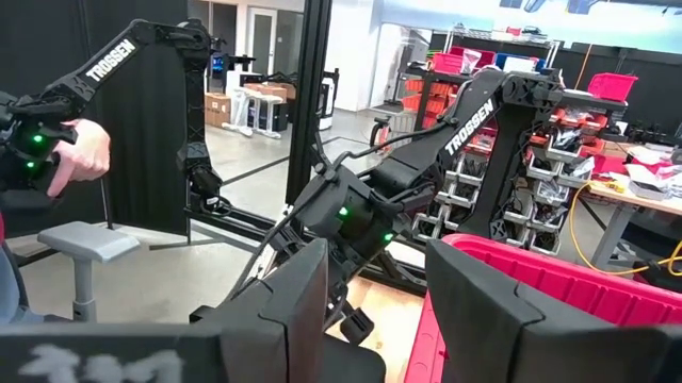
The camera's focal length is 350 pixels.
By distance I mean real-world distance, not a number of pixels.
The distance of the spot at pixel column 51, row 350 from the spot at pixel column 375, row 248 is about three hundred eighty-one millimetres.
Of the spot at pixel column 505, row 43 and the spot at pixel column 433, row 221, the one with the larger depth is the spot at pixel column 505, row 43.
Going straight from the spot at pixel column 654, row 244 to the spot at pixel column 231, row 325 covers two thousand seven hundred twenty-three millimetres.
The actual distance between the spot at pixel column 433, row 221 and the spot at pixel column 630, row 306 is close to one thousand eight hundred sixty-six millimetres.
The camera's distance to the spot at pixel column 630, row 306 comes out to three hundred eighty-five millimetres.
